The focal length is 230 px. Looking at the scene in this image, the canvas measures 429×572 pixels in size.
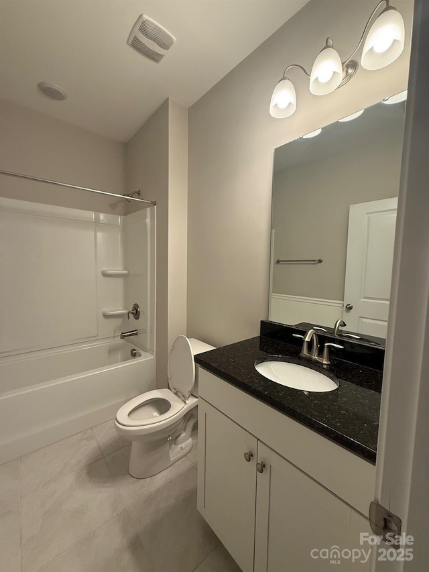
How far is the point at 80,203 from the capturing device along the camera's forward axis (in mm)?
2432

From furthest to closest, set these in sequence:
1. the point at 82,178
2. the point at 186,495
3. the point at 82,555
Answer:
the point at 82,178 → the point at 186,495 → the point at 82,555

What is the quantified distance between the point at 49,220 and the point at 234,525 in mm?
2631

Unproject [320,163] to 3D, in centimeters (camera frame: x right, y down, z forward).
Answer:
(56, -65, 123)

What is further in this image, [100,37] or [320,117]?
[100,37]

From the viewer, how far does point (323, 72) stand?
104 cm

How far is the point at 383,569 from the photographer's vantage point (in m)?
0.35

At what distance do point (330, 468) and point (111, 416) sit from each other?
1.92 metres

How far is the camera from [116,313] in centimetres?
255

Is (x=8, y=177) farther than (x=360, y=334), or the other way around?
(x=8, y=177)

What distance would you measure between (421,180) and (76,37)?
213 cm

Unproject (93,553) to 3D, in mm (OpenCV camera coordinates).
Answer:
(-554, 1225, 1059)

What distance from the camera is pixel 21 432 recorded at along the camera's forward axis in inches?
63.2

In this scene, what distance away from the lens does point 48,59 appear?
158 centimetres

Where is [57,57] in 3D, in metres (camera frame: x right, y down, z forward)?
(-1.06, -1.55, 1.56)

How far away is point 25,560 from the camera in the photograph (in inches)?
40.4

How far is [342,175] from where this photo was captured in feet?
3.78

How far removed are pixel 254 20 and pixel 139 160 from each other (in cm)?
147

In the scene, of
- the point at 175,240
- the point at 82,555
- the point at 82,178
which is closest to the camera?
the point at 82,555

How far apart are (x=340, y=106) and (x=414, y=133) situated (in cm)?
114

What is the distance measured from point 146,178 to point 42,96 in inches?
38.9

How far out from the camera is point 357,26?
3.41 feet

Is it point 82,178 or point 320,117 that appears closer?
point 320,117
